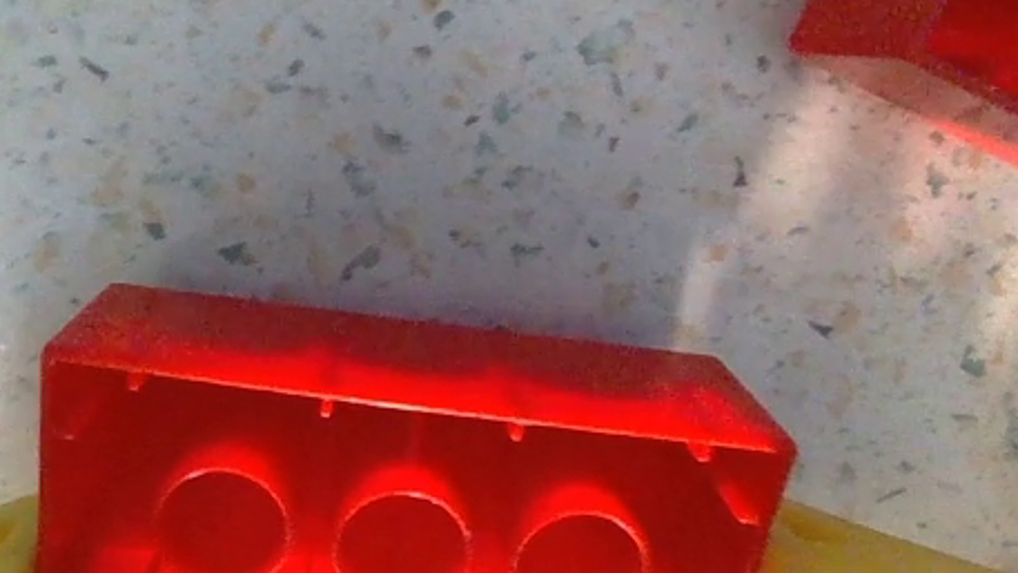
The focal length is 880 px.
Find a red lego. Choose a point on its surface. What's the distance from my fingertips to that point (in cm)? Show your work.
Where the fingertips would meet: at (392, 544), depth ≈ 9.3 cm
Red lego: at (310, 502), depth ≈ 7.9 cm
Ahead = object depth − fingertip depth = 7.9 − 9.3 = -1.4 cm
Right of the fingertips ≈ -0.8 cm
Down from the fingertips ≈ -0.9 cm
Straight-line distance = √(ahead² + right² + down²) = √((-1.4)² + (-0.8)² + (-0.9)²) = 1.8 cm
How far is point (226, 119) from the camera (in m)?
0.092
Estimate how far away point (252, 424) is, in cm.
7.9
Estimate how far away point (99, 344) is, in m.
0.073
